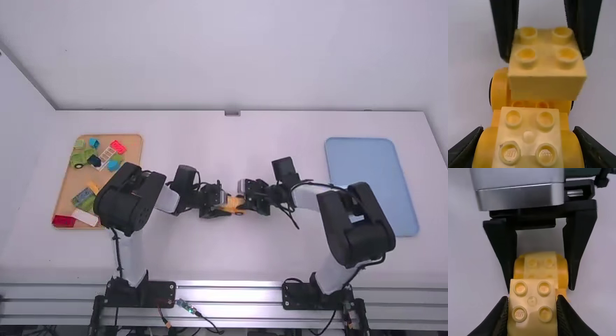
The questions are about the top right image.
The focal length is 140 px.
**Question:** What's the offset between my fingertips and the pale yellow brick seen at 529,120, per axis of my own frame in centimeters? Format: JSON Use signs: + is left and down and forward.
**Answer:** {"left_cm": -0.2, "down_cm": -2.4, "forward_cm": -1.4}

